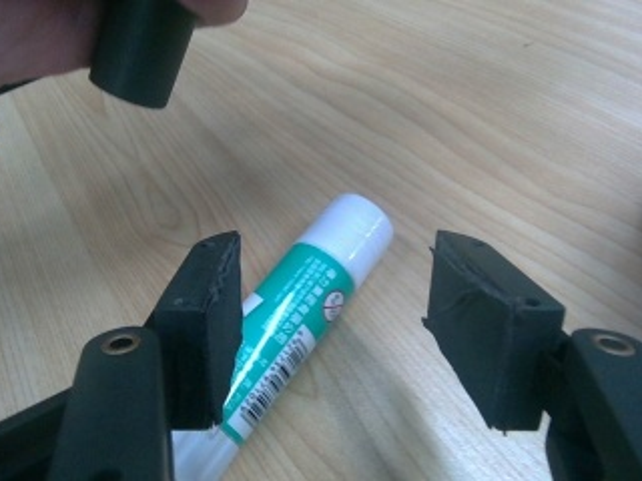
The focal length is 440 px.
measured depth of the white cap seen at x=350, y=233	5.5 inches
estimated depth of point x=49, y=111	9.3 inches
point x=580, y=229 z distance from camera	6.4 inches
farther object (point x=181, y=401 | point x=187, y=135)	Point x=187, y=135
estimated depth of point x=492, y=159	7.4 inches
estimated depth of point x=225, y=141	8.2 inches
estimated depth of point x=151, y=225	7.0 inches
